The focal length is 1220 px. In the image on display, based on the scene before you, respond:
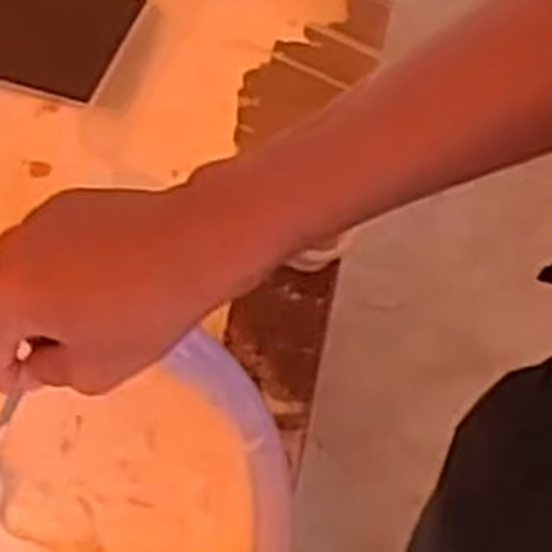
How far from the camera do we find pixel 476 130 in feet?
1.428

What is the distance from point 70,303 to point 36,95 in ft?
0.842

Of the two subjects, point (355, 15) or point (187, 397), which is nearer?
point (187, 397)

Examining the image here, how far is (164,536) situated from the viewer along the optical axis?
592 millimetres

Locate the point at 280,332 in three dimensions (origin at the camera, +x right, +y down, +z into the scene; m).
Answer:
(0.002, 0.030, 0.653)

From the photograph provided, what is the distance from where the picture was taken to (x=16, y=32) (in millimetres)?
698

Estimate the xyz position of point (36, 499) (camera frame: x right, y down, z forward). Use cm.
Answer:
(-11.6, 10.8, 59.1)

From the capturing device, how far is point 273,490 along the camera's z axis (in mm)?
598

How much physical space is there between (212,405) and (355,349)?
834 millimetres

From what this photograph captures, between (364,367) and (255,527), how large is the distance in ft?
2.745

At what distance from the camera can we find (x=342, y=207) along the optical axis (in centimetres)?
44.9

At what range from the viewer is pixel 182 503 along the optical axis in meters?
0.596

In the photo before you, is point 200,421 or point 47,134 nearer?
point 200,421

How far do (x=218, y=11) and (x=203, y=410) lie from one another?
0.246 metres

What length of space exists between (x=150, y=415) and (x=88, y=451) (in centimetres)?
3.5

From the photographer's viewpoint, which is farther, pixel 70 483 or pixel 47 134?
pixel 47 134

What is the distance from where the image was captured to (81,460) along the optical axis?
1.960 feet

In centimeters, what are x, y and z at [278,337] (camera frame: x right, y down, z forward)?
(0.1, 3.3, 65.2)

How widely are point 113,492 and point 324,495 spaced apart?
0.802 metres

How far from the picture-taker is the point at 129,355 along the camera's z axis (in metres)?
0.487

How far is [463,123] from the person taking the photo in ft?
1.423
